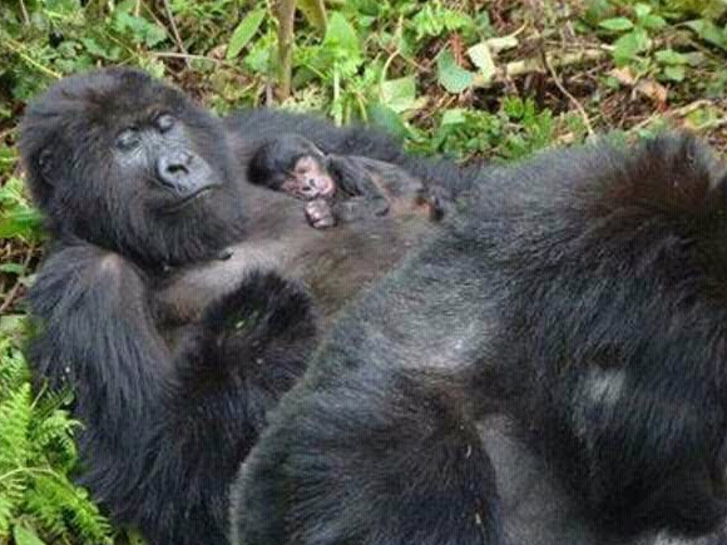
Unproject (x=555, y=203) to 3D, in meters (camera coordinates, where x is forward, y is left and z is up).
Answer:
(3.92, -0.41, 0.15)

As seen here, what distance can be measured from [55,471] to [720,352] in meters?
2.24

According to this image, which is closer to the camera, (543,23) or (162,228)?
(162,228)

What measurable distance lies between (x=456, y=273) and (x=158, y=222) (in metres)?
2.00

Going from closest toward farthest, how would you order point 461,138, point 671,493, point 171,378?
point 671,493, point 171,378, point 461,138

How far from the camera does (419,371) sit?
3.95m

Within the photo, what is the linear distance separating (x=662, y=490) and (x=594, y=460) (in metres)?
0.16

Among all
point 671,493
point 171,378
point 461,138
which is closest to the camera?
point 671,493

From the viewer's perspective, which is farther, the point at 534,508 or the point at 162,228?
the point at 162,228

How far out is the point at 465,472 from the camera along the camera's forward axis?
3788 mm

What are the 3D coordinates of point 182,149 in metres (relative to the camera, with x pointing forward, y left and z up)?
(5.99, 0.58, 0.39)

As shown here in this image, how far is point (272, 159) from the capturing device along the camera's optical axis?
621 cm

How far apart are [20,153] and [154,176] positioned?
44 cm

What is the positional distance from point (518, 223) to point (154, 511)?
1.76 metres

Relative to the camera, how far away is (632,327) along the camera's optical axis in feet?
12.3

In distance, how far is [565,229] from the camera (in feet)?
12.7

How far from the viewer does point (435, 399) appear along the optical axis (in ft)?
12.8

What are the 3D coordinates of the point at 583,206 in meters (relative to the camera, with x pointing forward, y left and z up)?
(3.86, -0.46, 0.14)

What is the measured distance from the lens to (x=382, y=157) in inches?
249

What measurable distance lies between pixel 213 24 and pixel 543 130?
152 cm

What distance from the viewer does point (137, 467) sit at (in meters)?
5.29

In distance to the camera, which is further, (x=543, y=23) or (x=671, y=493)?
(x=543, y=23)

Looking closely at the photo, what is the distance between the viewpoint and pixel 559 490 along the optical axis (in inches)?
164
